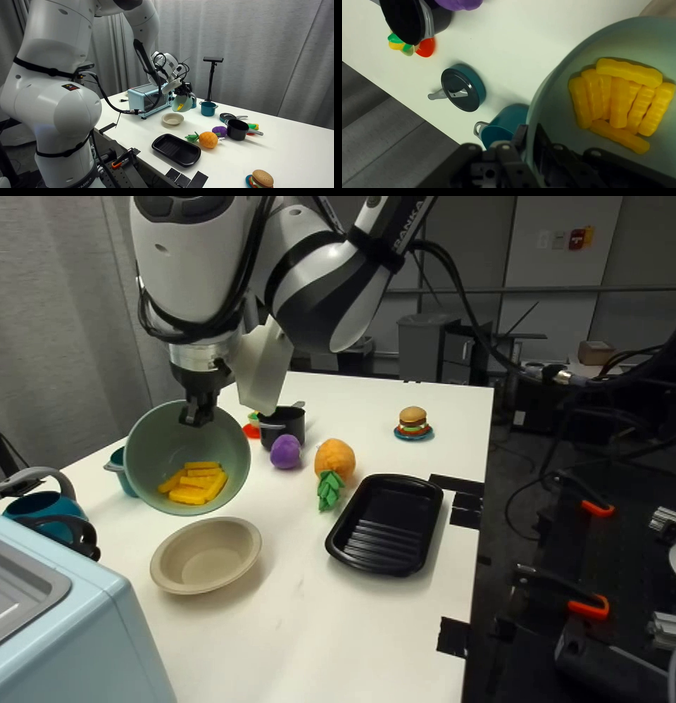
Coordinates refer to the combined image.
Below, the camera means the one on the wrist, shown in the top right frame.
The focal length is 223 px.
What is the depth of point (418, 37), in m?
0.39
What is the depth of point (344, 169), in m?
0.84
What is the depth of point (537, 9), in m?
0.32
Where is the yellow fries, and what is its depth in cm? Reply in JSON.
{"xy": [618, 102], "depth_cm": 19.2}
